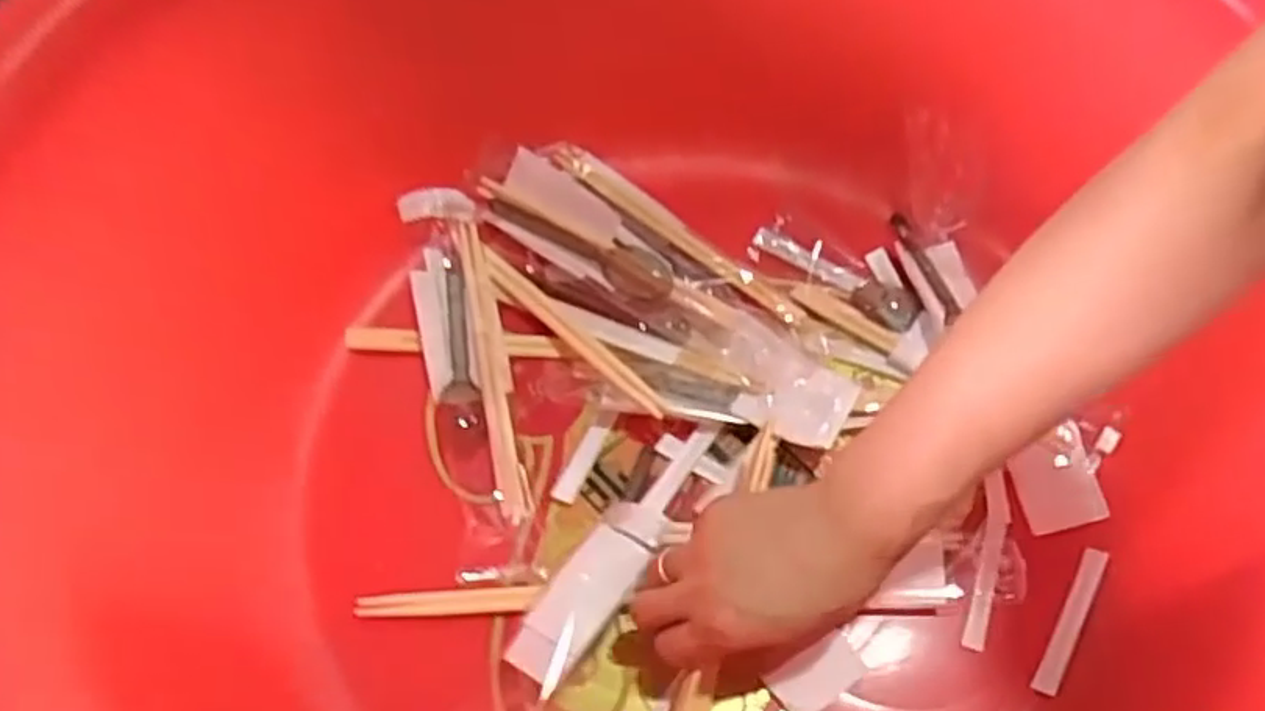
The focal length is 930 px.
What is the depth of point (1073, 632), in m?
0.514
